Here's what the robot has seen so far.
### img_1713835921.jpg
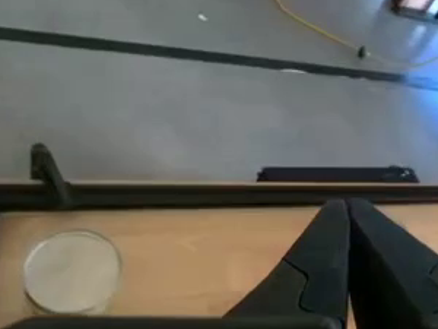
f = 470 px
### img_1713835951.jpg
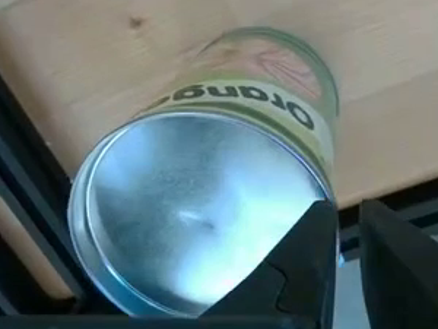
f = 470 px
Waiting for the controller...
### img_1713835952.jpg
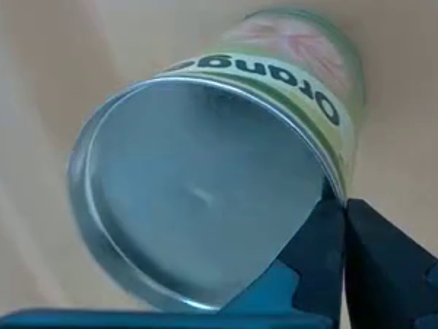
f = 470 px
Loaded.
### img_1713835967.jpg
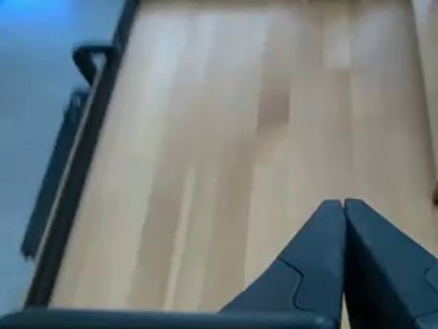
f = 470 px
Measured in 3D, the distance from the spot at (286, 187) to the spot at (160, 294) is 0.21 m.
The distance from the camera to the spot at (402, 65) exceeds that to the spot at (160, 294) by 0.10 m.
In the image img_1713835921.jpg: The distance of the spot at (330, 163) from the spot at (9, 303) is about 1.51 m.
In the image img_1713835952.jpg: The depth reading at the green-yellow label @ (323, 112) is 0.12 m.
